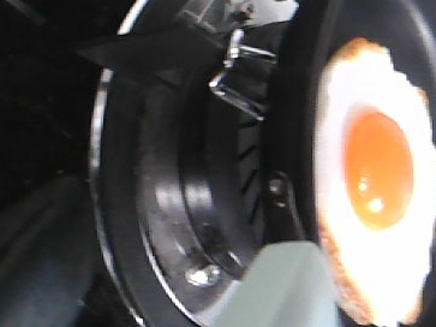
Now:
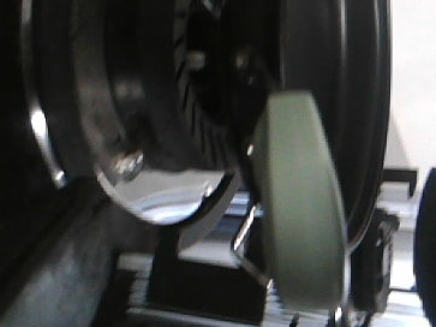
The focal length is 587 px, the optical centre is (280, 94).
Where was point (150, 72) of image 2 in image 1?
[218, 185]
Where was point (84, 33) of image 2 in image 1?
[154, 148]
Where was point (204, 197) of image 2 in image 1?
hidden
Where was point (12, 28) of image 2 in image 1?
[83, 150]
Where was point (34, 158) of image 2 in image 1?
[103, 275]
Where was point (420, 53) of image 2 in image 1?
out of view
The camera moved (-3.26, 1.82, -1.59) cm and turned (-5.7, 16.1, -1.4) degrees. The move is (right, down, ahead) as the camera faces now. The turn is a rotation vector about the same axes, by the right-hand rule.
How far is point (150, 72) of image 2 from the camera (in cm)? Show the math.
Match in image 1: (218, 185)
Lens distortion: small
Without the rotation = (218, 185) rotated by (5.7, -16.1, 1.4) degrees = (41, 126)
Disparity in x = 41 - 150 = -109 px
Pixels from centre = 41 - 280 = -239 px
Depth = (focal length * move right - pixels from centre * move ahead) / disparity = (587 * (-3.26) - (-239) * (-1.59)) / (-109) = (-1913.62 - 380.01) / (-109) = -2293.63 / (-109) = 21.0 cm
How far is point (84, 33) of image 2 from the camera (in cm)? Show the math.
Match in image 1: (154, 148)
Lens distortion: small
Without the rotation = (154, 148) rotated by (5.7, -16.1, 1.4) degrees = (-35, 86)
Disparity in x = -35 - 84 = -119 px
Pixels from centre = -35 - 280 = -315 px
Depth = (focal length * move right - pixels from centre * move ahead) / disparity = (587 * (-3.26) - (-315) * (-1.59)) / (-119) = (-1913.62 - 500.85) / (-119) = -2414.47 / (-119) = 20.3 cm
